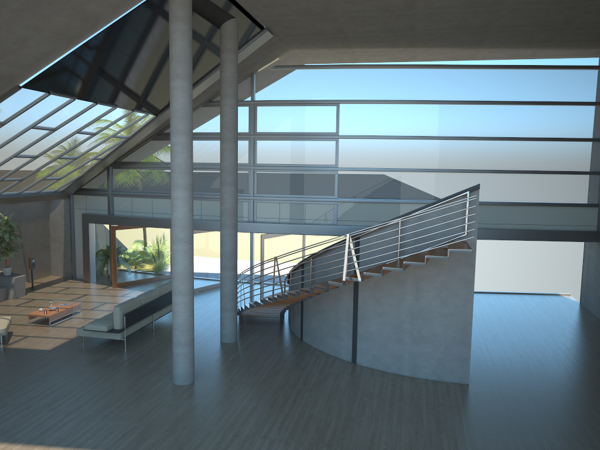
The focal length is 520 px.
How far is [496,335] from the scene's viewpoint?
12305 millimetres

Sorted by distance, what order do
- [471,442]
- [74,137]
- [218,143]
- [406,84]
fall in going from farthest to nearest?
[218,143] > [406,84] > [74,137] > [471,442]

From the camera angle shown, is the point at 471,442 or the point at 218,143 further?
the point at 218,143

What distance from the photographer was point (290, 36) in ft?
42.5

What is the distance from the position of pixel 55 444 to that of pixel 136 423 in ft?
3.65

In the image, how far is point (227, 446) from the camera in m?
7.23

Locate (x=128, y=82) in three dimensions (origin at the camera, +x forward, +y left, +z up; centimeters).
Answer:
(1126, 373, 309)

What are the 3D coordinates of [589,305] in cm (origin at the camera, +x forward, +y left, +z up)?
(1475, -821, -229)

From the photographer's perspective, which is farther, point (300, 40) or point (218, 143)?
point (218, 143)

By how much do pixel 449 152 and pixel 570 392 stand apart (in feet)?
23.7

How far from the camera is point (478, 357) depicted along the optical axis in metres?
10.9

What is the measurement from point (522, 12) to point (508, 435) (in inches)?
322

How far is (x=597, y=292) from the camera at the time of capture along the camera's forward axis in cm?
1409

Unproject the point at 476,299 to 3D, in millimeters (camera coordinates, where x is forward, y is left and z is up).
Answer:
(15699, -5337, -2257)

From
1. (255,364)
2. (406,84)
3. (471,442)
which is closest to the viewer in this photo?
(471,442)

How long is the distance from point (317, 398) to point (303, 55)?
10.1 meters

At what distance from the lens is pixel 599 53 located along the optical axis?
14.2 meters

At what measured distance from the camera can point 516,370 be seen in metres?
10.2

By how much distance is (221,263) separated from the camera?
37.3 ft

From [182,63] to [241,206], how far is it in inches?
276

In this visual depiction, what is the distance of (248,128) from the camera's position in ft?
49.2

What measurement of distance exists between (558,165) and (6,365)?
46.4 ft

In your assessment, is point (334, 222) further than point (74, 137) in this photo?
Yes
